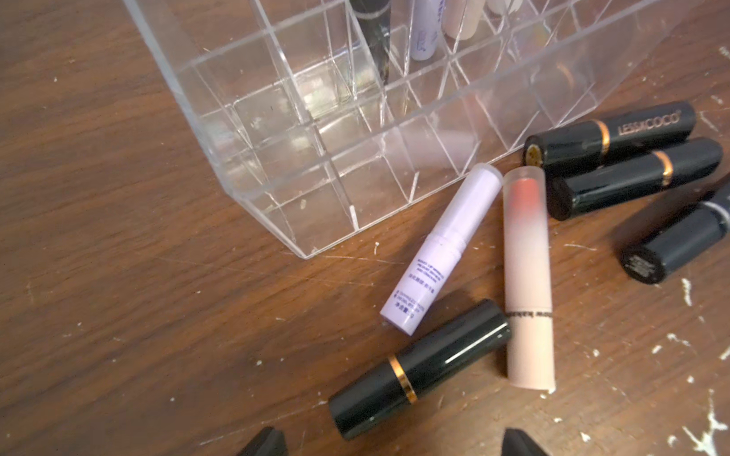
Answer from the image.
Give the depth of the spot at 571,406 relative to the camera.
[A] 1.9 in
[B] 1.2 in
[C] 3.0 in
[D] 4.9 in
[D]
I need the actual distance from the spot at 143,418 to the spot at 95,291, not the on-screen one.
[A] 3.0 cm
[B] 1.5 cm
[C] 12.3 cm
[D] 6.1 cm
[D]
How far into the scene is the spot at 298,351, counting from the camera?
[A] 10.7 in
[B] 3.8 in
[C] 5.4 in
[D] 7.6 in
[C]
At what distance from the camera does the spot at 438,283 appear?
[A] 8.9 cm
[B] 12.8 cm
[B]
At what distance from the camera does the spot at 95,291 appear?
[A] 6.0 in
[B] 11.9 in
[A]
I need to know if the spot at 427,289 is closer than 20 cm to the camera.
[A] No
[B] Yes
[B]
